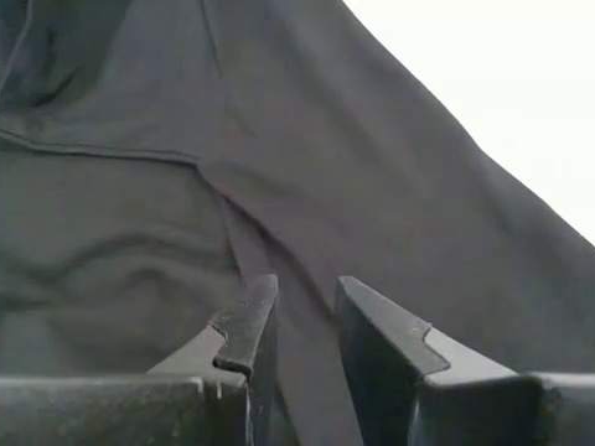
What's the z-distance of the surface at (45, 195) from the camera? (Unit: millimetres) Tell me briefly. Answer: Estimated at 204 millimetres.
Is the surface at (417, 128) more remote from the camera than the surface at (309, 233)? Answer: Yes.
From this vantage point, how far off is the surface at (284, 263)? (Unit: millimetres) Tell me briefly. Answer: 197 millimetres or so.
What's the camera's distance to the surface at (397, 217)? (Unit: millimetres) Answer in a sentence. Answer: I'd estimate 209 millimetres.
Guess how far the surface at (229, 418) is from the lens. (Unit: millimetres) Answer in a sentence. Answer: I'd say 46 millimetres.
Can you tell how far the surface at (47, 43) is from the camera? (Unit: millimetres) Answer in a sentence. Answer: The camera is 241 millimetres from the surface at (47, 43).
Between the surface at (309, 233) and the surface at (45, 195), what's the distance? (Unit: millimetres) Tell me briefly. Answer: ~142 millimetres
